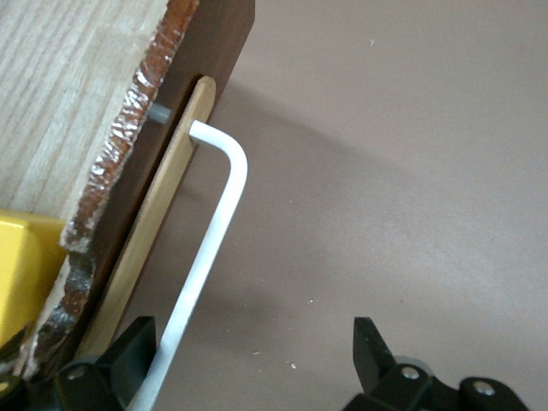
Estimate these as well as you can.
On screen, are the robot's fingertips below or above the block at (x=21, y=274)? below
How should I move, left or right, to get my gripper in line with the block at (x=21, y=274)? left
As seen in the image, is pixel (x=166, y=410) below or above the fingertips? below
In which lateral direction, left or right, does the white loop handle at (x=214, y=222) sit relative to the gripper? left
